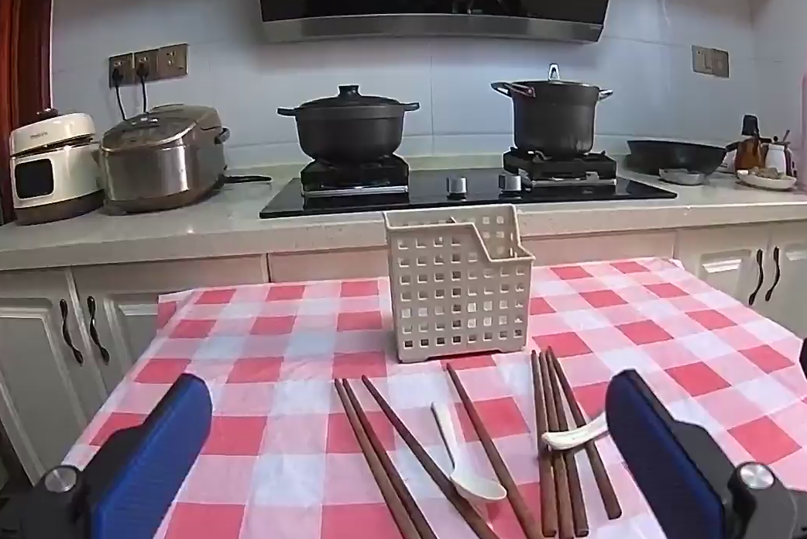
**Teleop here, how wide is the cream perforated utensil basket so I can set the jaws? Reply in plain English.**
0.143 meters wide.

**Distance of the rice cooker at (x=56, y=183) relative to the cream perforated utensil basket at (x=460, y=267)? Reply in plain English.**
~0.941 meters

